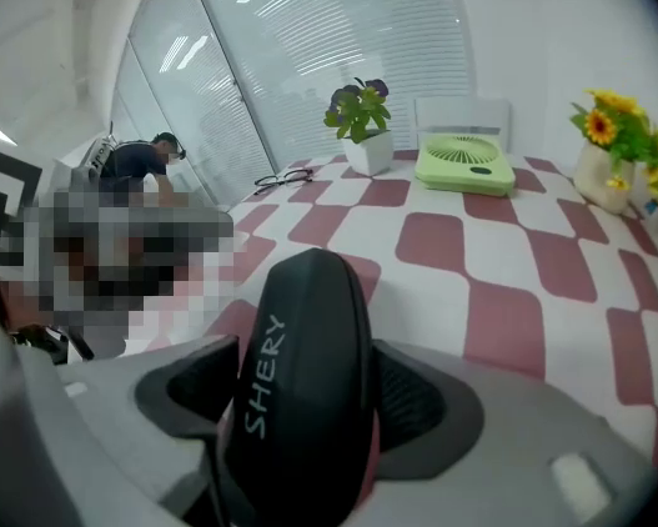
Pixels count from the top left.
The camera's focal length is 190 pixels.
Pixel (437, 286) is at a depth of 0.141 m.
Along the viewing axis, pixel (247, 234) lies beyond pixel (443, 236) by 0.094 m.
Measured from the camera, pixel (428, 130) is 0.556 m away.
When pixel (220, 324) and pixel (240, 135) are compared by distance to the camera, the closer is pixel (220, 324).
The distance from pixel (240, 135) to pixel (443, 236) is 1.296 m.
